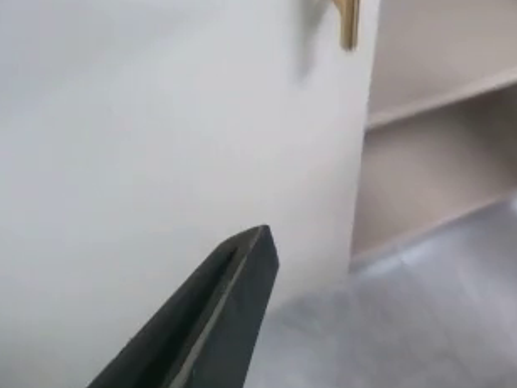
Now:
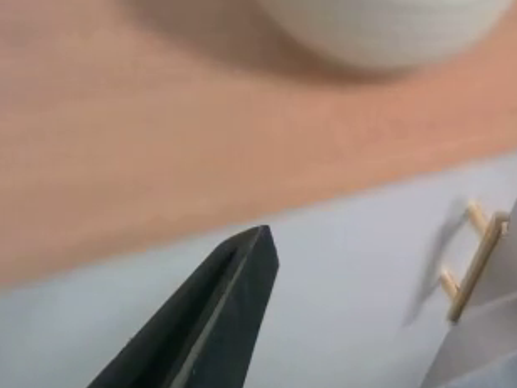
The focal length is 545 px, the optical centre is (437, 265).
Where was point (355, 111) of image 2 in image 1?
out of view
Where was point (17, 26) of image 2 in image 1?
out of view
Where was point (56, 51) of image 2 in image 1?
out of view
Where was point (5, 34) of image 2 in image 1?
out of view
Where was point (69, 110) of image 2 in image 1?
out of view
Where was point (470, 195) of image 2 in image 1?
out of view
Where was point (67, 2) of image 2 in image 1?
out of view
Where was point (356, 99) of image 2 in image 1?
out of view
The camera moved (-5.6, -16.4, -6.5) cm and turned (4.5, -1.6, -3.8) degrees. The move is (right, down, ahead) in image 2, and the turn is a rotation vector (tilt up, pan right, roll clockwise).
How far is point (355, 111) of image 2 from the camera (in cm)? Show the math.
In image 1: out of view, so can't triangulate
Depth ≈ 20.2 cm
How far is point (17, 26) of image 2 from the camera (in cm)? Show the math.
In image 1: out of view, so can't triangulate
Depth ≈ 18.4 cm
